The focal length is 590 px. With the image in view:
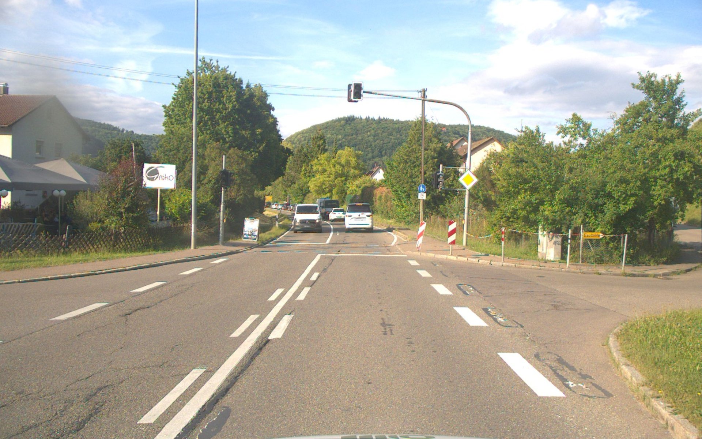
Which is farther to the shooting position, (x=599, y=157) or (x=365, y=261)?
(x=599, y=157)

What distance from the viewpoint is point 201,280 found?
44.0ft

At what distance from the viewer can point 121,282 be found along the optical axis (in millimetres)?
13123

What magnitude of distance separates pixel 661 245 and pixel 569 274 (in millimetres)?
7674

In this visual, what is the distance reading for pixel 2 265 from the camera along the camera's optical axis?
595 inches

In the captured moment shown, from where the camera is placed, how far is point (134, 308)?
9696 millimetres

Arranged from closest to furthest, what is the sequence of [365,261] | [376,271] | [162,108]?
1. [376,271]
2. [365,261]
3. [162,108]

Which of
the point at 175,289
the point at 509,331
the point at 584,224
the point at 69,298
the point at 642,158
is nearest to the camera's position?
the point at 509,331

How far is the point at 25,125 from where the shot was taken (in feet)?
142

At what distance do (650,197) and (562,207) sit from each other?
2822 millimetres

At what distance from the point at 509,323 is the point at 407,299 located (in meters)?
2.49

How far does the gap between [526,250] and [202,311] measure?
17367 millimetres

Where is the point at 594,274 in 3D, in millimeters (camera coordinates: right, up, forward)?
(6859, -1614, 17055)

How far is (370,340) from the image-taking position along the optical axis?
275 inches

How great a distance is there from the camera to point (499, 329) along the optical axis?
304 inches

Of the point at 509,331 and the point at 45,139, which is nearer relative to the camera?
the point at 509,331

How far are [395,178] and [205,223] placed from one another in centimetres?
1928

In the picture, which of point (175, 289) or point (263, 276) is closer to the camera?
point (175, 289)

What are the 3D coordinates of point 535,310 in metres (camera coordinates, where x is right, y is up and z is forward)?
(2.85, -1.43, 9.43)

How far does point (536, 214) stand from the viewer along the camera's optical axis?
21371mm

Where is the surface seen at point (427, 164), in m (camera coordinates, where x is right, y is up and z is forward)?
(5.48, 3.80, 45.88)

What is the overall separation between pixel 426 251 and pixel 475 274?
601 cm

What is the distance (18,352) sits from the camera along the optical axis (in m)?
6.57
